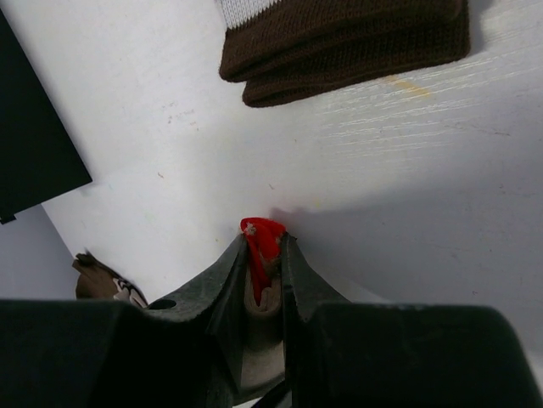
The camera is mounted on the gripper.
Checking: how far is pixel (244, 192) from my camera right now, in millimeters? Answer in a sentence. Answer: Judging by eye, pixel (244, 192) is 160 mm from the camera.
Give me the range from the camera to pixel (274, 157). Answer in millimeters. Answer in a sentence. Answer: The estimated depth of pixel (274, 157) from the camera is 135 mm.
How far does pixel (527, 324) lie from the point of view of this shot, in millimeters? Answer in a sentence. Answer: The distance from the camera to pixel (527, 324) is 97 mm.
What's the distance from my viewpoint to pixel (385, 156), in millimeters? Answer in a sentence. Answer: The camera is separated from pixel (385, 156) by 103 mm.
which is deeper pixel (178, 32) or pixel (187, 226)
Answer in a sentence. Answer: Between pixel (178, 32) and pixel (187, 226), the greater distance from the camera belongs to pixel (187, 226).
